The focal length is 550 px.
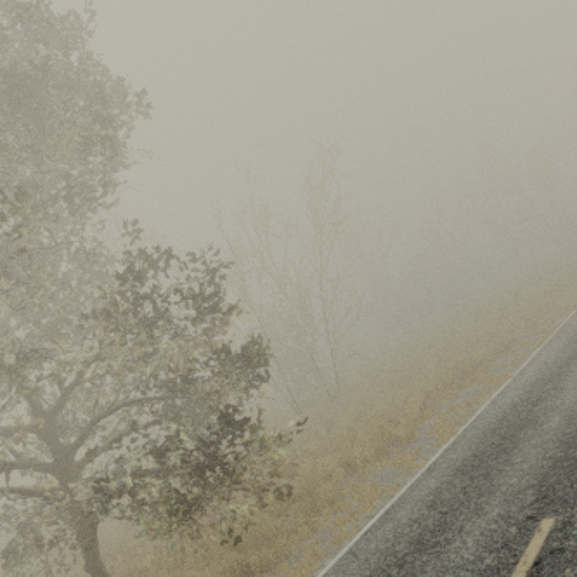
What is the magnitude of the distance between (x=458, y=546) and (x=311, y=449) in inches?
403

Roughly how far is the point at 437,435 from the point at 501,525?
20.2ft

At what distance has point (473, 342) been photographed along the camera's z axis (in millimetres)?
23222

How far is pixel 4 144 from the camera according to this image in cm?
1115

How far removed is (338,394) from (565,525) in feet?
66.7

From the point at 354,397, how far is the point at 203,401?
9742 millimetres

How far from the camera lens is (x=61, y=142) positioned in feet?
38.9

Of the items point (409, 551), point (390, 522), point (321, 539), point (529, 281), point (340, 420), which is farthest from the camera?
point (529, 281)

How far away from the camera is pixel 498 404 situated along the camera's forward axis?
1246 cm

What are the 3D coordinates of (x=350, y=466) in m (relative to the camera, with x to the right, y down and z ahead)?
(1.68, 4.74, 14.09)

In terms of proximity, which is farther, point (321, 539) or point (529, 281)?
point (529, 281)

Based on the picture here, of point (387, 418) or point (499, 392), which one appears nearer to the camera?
point (499, 392)

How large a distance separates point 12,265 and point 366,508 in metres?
10.4

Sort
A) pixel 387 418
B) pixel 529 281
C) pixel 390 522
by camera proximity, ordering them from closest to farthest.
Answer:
pixel 390 522, pixel 387 418, pixel 529 281

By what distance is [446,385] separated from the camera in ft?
57.5

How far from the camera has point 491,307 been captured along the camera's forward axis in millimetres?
33285

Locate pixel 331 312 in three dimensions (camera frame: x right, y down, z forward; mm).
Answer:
(2180, 1286, 26154)

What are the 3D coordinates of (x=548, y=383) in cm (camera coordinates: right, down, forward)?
(597, 222, 1195)

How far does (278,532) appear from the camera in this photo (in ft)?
35.5

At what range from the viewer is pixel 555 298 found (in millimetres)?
24943

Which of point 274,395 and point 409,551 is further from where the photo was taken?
point 274,395
